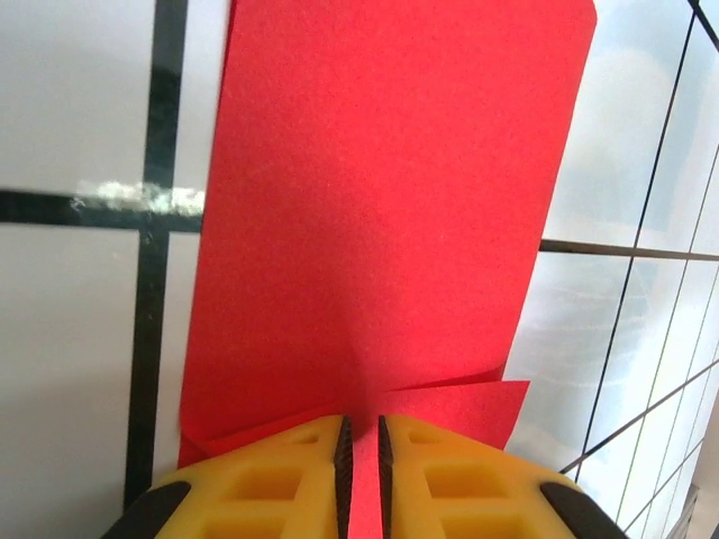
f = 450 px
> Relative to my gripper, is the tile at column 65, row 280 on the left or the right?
Left, that's it.
